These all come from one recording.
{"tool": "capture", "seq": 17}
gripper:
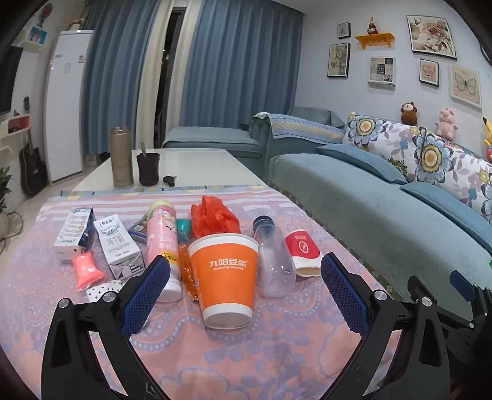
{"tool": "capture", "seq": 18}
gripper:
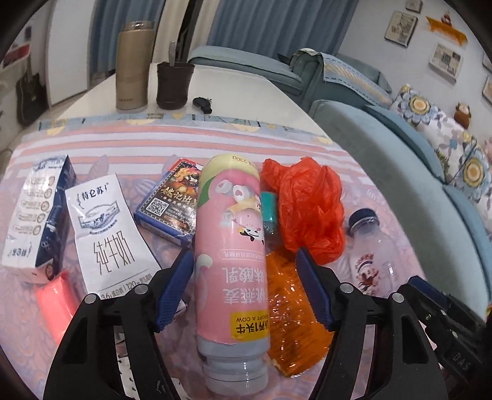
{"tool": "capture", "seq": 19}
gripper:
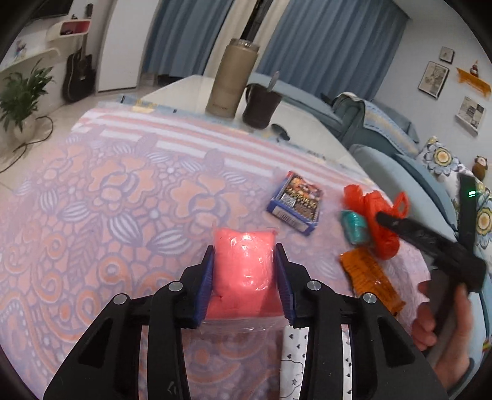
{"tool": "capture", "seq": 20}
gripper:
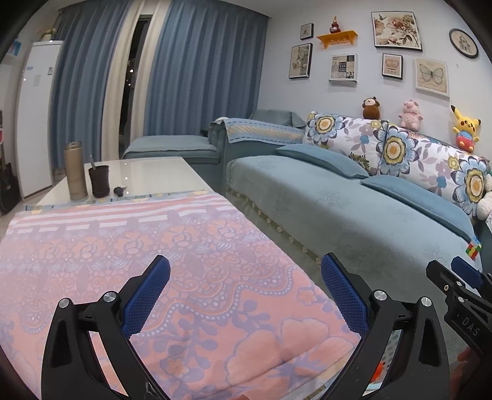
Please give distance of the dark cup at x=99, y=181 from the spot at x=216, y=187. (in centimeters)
106.8 cm

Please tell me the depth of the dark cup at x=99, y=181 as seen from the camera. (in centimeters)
46.6 cm

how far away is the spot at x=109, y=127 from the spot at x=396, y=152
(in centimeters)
266.6 cm

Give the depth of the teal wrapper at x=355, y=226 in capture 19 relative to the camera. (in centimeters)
22.6 cm

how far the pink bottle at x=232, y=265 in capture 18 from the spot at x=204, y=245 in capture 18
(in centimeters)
2.1 cm

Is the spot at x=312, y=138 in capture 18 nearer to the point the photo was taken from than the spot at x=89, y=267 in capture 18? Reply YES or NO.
NO

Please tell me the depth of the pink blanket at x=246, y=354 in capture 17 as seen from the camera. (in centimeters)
15.7 cm

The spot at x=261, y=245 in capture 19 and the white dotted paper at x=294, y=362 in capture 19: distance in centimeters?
9.1 cm

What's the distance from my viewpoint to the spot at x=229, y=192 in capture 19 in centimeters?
21.4 cm

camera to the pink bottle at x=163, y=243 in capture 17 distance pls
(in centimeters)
24.0 cm

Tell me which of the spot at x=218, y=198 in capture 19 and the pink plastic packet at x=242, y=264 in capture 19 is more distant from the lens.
the spot at x=218, y=198 in capture 19

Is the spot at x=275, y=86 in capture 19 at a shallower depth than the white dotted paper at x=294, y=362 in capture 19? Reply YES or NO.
NO

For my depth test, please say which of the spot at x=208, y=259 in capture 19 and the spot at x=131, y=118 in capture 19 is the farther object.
the spot at x=131, y=118 in capture 19

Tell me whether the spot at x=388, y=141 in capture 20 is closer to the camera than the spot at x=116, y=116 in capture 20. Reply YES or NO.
YES

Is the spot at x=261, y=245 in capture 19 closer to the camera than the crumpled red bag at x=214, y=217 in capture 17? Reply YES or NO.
YES

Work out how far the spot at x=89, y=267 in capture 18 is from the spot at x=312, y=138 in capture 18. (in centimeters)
43.5 cm

